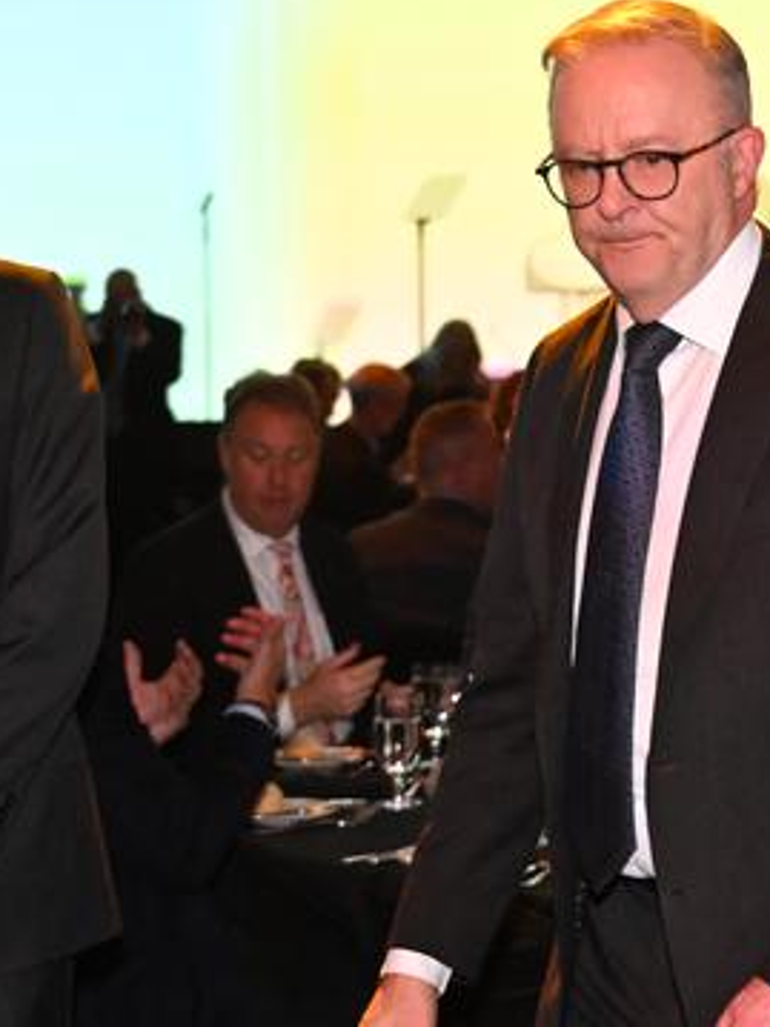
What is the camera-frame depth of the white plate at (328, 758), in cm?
467.6
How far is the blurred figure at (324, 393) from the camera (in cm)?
946.9
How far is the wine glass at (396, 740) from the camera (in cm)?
442.6
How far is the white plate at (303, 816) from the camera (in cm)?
427.3
